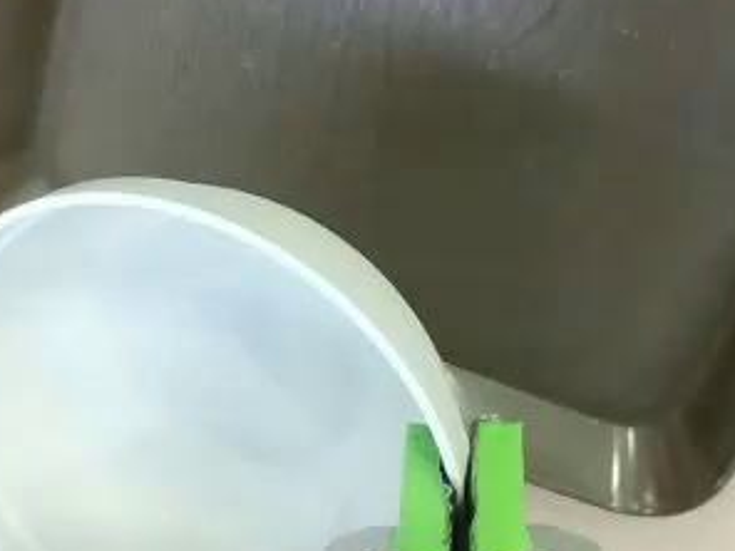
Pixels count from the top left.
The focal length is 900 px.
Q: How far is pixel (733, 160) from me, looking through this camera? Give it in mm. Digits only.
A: 259
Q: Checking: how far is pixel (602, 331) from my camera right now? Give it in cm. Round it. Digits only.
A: 30
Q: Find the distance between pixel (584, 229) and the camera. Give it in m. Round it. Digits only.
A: 0.28
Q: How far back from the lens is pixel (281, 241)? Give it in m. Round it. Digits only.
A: 0.13
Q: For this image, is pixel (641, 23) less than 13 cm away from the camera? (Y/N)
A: N
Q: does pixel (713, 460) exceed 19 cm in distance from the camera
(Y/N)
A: Y
